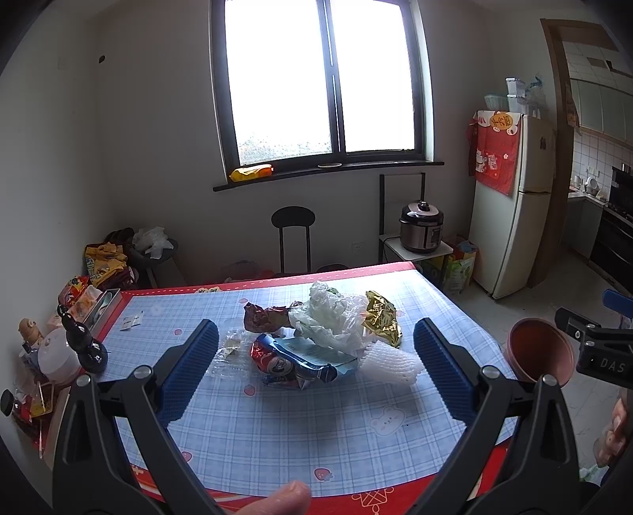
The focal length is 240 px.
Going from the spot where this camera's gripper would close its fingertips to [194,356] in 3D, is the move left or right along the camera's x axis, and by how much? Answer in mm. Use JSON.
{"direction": "left", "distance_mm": 52}

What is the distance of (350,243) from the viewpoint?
1685mm

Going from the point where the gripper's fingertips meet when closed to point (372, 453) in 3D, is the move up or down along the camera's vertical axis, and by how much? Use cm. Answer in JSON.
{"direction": "down", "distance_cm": 29.5}

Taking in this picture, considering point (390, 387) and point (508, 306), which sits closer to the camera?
point (390, 387)

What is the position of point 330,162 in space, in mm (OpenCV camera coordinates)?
(85, -596, 1503)

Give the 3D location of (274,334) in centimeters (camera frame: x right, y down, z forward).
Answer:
(-9.3, 17.3, 50.4)

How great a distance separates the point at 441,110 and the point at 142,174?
2.039 metres

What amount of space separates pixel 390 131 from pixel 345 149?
0.392m

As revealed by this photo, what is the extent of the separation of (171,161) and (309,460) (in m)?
1.502

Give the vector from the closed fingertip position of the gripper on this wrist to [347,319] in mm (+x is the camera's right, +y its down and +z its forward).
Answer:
(61, 93, 332)

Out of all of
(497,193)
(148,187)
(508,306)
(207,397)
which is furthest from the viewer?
(508,306)

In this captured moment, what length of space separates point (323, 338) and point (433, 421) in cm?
26.8

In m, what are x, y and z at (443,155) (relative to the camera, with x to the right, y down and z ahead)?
(0.931, -0.724, 1.518)

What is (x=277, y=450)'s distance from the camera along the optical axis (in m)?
0.315

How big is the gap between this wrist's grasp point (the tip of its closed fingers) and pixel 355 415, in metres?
0.357

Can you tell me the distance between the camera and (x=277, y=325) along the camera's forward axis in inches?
19.44

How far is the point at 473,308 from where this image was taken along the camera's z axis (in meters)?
1.473

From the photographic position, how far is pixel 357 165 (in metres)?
1.430

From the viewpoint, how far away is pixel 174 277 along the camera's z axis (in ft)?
4.504

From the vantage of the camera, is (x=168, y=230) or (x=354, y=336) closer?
(x=354, y=336)

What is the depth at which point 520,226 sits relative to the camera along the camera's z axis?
1.189m

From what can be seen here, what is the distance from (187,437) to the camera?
31.8 cm

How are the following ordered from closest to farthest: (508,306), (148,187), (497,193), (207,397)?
(207,397) < (148,187) < (497,193) < (508,306)

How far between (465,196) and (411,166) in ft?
1.966

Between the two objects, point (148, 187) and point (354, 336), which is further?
point (148, 187)

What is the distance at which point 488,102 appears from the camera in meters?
1.139

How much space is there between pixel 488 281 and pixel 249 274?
5.701 feet
